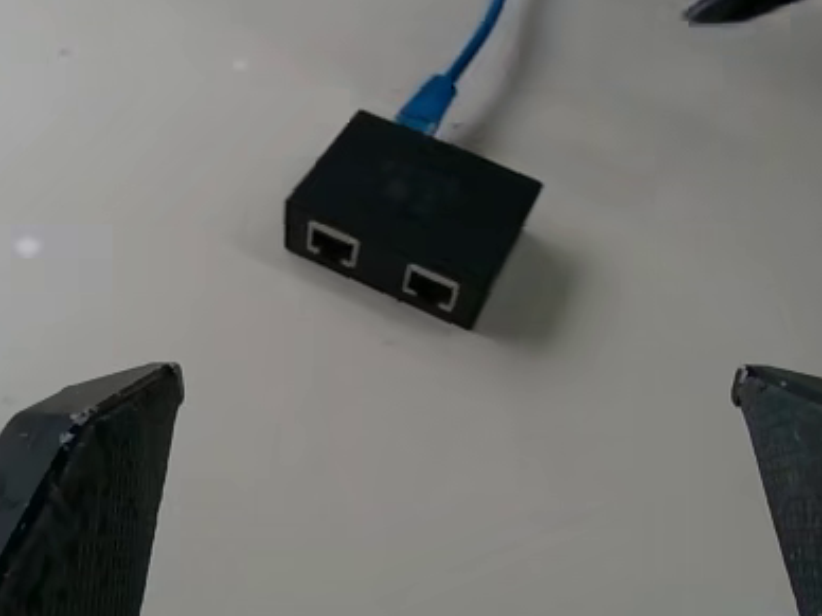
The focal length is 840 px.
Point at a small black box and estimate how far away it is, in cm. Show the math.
Pixel: (399, 210)
Edge pixels: (312, 170), (506, 257)
Span in the image = sqrt((506 - 312)^2 + (257 - 170)^2) = 213 px
Physical span ≈ 5.3 cm
Distance = focal length * physical span / span in the image = 840 * 5.3 / 213 = 20.9 cm
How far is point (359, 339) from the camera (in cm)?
20.6
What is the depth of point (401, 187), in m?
0.21
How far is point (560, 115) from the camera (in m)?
0.26
